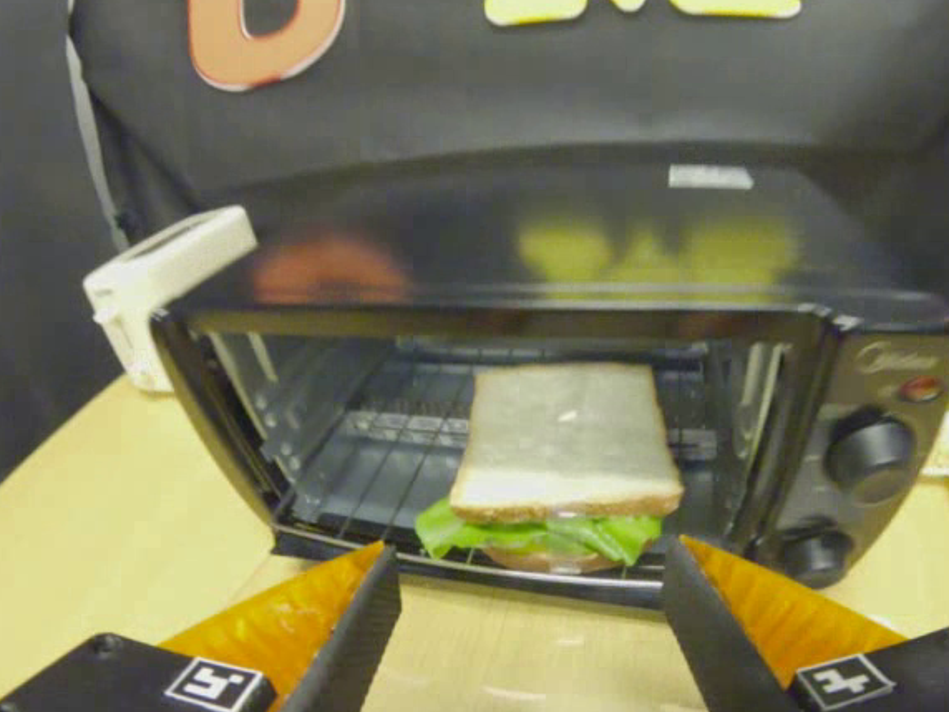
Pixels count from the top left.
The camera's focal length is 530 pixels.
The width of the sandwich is 11.2 cm.
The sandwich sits 25.7 cm from the camera.
